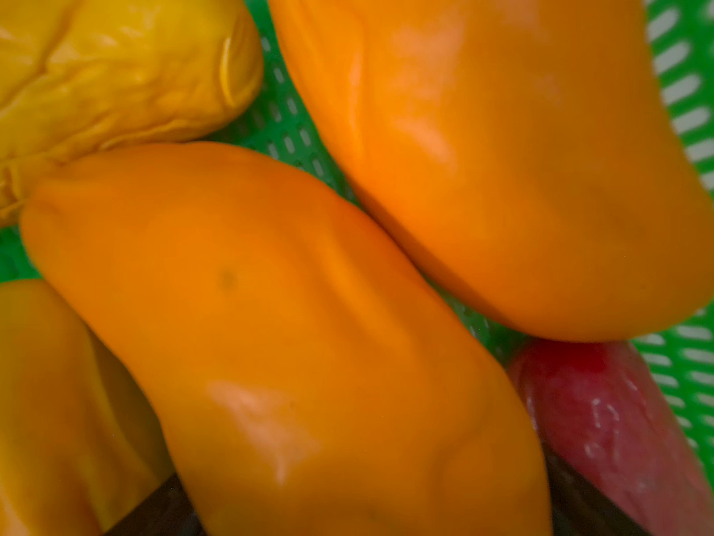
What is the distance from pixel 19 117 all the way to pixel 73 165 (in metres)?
0.014

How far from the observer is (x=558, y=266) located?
0.063m

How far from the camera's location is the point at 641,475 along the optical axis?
0.072m

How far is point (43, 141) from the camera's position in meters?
0.083

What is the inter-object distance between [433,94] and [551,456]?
0.293ft

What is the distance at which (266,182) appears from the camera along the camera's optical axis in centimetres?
7.2

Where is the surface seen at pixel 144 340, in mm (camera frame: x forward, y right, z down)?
(63, -43, 14)

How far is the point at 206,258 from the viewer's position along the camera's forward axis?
0.062 m

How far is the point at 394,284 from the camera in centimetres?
6.7

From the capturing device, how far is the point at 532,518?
0.203 feet

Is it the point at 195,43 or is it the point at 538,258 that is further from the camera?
the point at 195,43

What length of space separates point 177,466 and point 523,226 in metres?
0.087

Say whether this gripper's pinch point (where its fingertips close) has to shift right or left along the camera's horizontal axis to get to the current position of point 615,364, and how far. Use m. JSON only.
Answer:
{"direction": "right", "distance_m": 0.072}

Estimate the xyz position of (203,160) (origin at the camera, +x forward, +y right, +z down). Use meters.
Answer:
(0.076, -0.037, -0.024)

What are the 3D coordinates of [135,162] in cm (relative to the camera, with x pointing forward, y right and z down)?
(7.8, -5.4, -2.4)

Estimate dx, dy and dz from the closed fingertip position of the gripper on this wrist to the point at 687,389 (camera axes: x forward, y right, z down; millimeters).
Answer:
(2, 108, -15)

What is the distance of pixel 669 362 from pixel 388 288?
11.0cm

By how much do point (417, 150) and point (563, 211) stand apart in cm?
3.2

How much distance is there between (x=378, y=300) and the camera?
0.063 m

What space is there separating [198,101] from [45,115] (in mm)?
35

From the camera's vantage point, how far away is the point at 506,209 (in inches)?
2.34

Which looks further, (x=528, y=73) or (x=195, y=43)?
(x=195, y=43)

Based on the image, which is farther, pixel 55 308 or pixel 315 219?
pixel 55 308

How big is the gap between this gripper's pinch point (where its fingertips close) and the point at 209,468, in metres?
0.052
